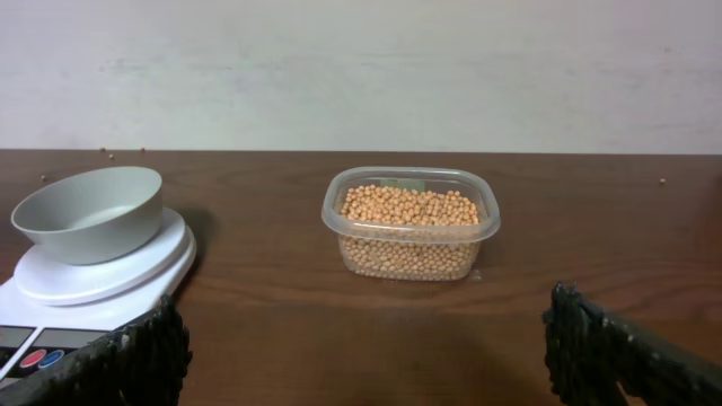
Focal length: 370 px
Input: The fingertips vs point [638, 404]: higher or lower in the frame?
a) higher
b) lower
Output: a) higher
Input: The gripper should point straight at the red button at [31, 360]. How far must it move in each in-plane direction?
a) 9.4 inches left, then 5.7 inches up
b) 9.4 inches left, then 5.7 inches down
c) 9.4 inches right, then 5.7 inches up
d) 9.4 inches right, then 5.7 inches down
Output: b) 9.4 inches left, then 5.7 inches down
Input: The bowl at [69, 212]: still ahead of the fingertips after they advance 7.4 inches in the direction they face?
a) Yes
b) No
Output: a) Yes
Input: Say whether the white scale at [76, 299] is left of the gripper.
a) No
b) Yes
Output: b) Yes
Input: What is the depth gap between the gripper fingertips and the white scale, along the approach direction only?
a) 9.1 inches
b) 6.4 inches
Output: b) 6.4 inches
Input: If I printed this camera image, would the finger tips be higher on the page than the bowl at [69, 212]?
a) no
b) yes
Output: a) no
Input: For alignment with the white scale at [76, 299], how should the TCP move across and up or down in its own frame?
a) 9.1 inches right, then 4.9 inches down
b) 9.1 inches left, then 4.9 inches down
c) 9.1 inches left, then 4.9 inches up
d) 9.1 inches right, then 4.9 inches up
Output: b) 9.1 inches left, then 4.9 inches down
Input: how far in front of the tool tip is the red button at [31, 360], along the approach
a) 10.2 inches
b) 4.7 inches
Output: b) 4.7 inches
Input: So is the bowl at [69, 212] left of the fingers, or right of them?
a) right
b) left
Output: b) left
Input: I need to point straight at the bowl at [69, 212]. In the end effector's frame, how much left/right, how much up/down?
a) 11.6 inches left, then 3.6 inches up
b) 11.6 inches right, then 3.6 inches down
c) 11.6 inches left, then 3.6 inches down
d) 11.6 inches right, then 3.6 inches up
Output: c) 11.6 inches left, then 3.6 inches down
